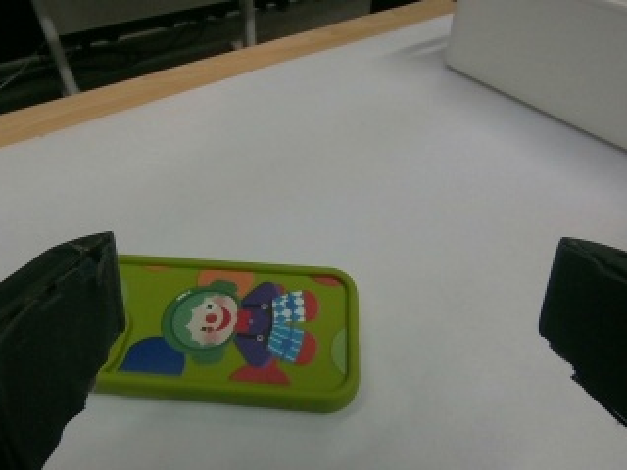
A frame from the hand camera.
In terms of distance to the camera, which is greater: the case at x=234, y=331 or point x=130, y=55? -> Point x=130, y=55.
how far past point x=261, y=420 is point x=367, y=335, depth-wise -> Close to 3.2 cm.
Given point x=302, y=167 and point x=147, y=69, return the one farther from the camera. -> Point x=147, y=69 is the more distant one.
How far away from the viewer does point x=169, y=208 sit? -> Looks like 27.8 cm.
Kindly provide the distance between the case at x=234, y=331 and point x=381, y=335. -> About 7.4 cm apart.
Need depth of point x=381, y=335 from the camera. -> It's roughly 21.8 cm from the lens.
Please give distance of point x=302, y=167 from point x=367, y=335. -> About 14.4 cm.
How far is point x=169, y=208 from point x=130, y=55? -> It's about 191.3 cm.
